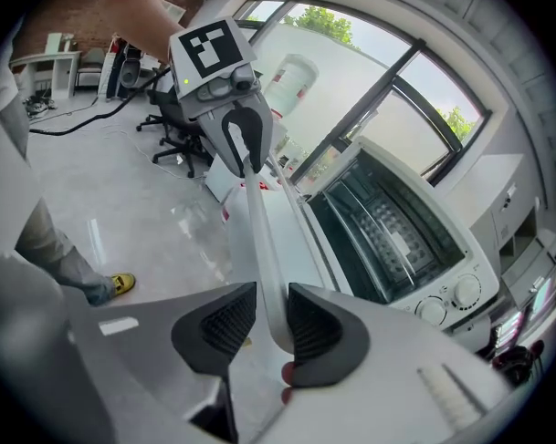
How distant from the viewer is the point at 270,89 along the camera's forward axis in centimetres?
71.2

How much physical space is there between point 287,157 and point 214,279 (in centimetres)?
120.6

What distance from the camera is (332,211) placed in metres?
0.330

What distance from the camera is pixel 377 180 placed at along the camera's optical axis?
0.272 meters

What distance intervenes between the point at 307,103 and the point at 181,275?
1743 millimetres

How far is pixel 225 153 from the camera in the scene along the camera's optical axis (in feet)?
0.525

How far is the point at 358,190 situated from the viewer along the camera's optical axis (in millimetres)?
310

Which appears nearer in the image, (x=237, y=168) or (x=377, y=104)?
(x=237, y=168)

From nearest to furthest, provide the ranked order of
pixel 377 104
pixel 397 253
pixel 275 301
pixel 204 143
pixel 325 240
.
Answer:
pixel 275 301, pixel 397 253, pixel 325 240, pixel 377 104, pixel 204 143

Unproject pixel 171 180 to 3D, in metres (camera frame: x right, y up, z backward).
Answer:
(-0.902, 0.344, -0.962)

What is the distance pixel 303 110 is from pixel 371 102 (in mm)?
629

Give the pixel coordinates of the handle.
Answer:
(259, 234)

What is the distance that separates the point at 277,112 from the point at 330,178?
0.789m

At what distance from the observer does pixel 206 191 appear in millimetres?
1153

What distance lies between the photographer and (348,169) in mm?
329

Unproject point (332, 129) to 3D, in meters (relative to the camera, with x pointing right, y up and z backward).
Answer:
(0.486, 0.797, -1.032)

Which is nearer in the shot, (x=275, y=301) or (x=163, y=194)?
(x=275, y=301)

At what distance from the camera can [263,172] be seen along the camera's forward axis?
4.247ft
